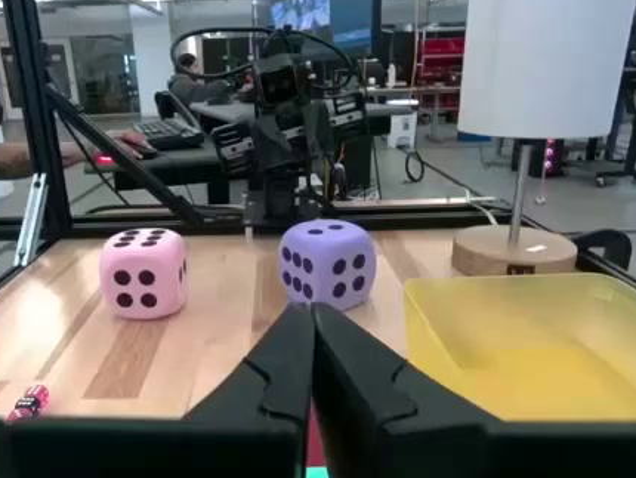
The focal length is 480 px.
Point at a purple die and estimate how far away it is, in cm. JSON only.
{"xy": [327, 250], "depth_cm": 48.8}
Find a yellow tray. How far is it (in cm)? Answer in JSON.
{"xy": [561, 348], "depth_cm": 43.1}
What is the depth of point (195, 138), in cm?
118.3
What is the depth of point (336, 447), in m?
0.080
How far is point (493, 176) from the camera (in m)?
4.133
